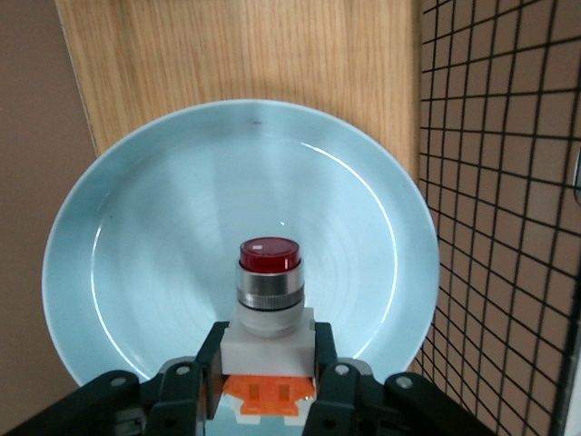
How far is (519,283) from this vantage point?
0.124 meters

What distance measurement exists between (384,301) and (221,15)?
160 mm

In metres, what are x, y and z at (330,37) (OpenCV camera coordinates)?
(0.017, -0.081, 0.155)

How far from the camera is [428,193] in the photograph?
0.577 ft

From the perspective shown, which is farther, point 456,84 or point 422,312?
point 422,312

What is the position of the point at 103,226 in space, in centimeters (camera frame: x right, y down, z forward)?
(-8.7, 0.2, 16.0)

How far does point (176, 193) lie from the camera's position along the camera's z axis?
163 millimetres

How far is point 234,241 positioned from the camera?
0.174 metres

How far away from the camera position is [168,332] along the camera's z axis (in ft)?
0.604

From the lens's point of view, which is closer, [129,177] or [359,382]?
[359,382]

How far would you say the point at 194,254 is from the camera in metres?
0.174

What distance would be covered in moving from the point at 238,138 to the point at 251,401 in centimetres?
11.2

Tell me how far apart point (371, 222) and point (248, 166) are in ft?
0.223

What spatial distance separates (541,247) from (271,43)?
0.130 meters

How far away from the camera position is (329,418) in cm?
8.7

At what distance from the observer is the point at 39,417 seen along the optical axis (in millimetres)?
93

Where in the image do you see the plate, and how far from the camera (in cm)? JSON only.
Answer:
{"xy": [182, 236], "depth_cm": 17.0}

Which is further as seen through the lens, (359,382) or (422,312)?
(422,312)

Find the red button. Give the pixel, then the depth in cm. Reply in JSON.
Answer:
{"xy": [270, 300], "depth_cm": 13.4}
